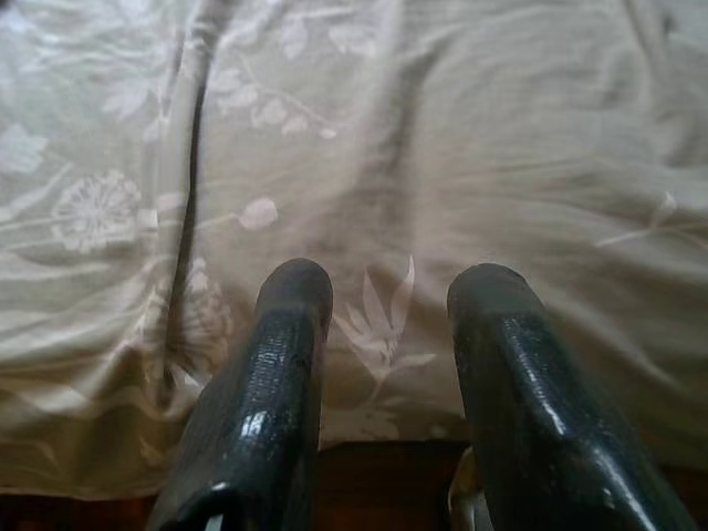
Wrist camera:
Looking through the camera, the spot at (331, 127) is about twenty-eight centimetres away.
Of the spot at (65, 297) and the spot at (173, 40), the lower depth value goes to the spot at (65, 297).
Of the spot at (490, 224) and the spot at (152, 488), the one sitting further away is the spot at (152, 488).
The z-distance from the camera to the spot at (675, 49) is twenty-seven centimetres.
distance from the spot at (675, 49) to the spot at (65, 297) is roughly forty centimetres
The spot at (329, 264) has a depth from the camera of twenty-five centimetres.
